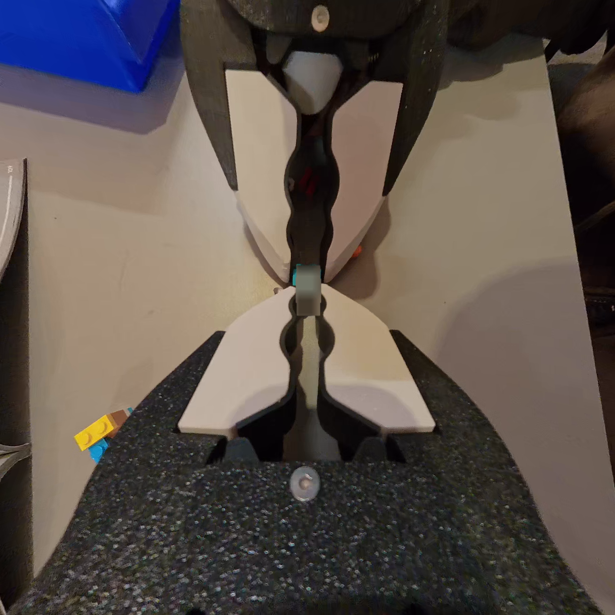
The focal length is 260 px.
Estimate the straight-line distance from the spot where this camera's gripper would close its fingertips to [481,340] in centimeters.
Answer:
11.3

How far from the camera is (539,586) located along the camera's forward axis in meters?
0.038

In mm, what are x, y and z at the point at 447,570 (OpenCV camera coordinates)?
(22, 41, 40)

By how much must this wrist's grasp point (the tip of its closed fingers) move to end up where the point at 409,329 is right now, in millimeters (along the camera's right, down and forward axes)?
(63, 23, 14)

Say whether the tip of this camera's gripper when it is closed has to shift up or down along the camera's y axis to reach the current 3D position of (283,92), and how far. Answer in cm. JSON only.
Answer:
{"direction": "up", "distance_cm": 7.2}

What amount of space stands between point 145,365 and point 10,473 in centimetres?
8.2

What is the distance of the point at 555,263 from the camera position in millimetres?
171

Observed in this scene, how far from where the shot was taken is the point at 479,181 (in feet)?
0.596

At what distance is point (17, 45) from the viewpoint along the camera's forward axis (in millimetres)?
164

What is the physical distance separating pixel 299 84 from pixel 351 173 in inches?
1.81

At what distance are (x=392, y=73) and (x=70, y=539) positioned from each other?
0.158 meters

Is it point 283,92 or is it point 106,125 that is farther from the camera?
point 106,125

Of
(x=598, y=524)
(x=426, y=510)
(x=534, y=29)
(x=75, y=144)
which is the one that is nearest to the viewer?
(x=426, y=510)

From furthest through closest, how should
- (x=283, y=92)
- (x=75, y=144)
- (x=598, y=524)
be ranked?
(x=75, y=144)
(x=598, y=524)
(x=283, y=92)

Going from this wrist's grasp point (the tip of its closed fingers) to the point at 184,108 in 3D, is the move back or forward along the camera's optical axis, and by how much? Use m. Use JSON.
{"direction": "forward", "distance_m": 0.039}

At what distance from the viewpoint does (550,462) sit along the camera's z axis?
0.478ft

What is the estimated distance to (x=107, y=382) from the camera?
5.68 inches

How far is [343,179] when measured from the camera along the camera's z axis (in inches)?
4.55

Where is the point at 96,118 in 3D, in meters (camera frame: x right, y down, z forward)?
(-0.145, -0.130, 0.178)

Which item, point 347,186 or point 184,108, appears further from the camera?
point 184,108

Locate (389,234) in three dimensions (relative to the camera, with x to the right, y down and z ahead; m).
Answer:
(0.055, -0.048, 0.171)

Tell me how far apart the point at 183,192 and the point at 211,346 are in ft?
0.428

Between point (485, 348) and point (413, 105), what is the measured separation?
13.6 centimetres

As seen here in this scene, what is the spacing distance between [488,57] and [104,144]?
11.64 inches

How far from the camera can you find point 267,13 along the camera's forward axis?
0.084m

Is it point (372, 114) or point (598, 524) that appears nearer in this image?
point (372, 114)

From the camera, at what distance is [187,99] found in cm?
18.5
